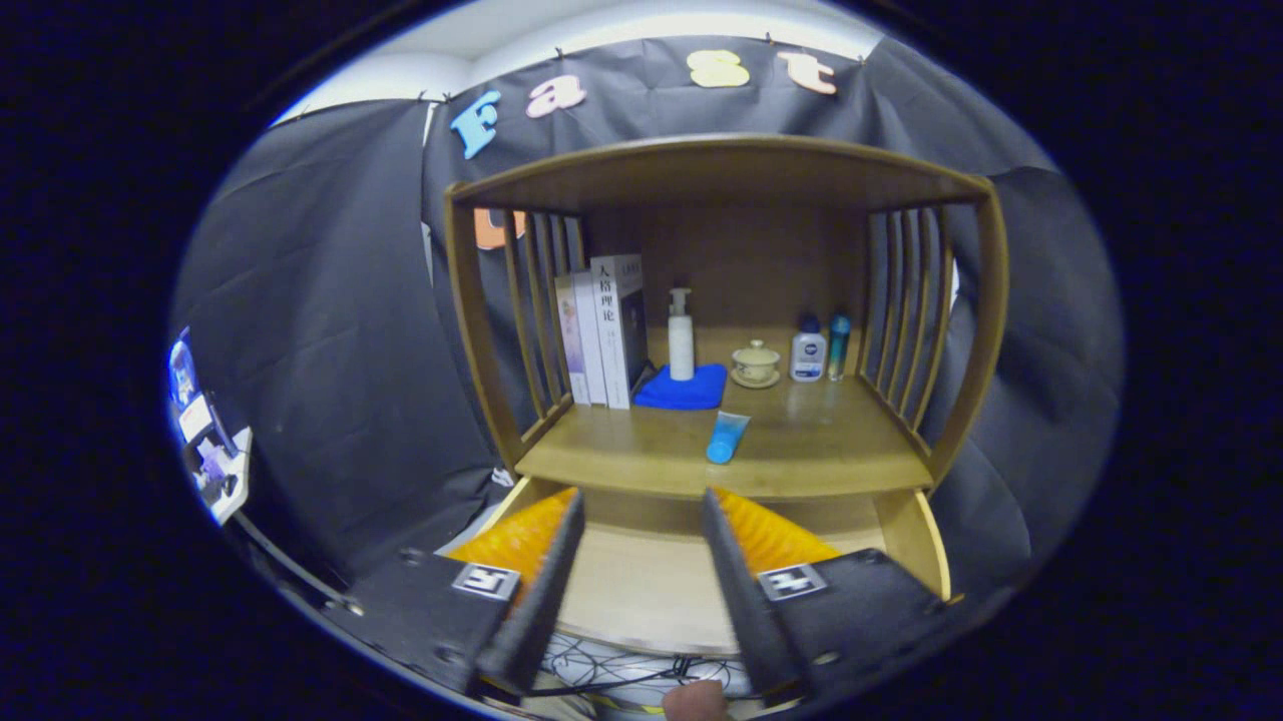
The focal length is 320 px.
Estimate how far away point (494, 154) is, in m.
0.774
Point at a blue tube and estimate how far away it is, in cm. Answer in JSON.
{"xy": [728, 432], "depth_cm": 39.6}
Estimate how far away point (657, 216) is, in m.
0.527
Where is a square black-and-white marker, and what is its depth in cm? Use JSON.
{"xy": [790, 582], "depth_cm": 5.6}
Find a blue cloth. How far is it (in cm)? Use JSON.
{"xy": [693, 394], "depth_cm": 51.6}
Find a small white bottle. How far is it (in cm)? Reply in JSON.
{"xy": [808, 341], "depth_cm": 52.1}
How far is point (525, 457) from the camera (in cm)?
39.1
